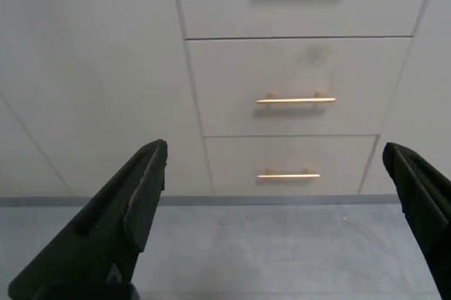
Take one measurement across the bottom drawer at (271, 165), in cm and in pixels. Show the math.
Real size ≈ 41.2 cm
Endpoints: (210, 166), (365, 165)
Size in pixels = sqrt((365 - 210)^2 + (166 - 165)^2) = 155 px
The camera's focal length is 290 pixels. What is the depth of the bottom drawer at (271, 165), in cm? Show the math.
Depth = focal length * real size / size in pixels = 290 * 41.2 / 155 = 77.1 cm
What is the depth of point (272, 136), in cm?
68.9
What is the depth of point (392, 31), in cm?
52.0
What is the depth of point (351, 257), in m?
0.77
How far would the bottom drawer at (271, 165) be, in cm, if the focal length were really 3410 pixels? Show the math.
Depth = focal length * real size / size in pixels = 3410 * 41.2 / 155 = 906.4 cm
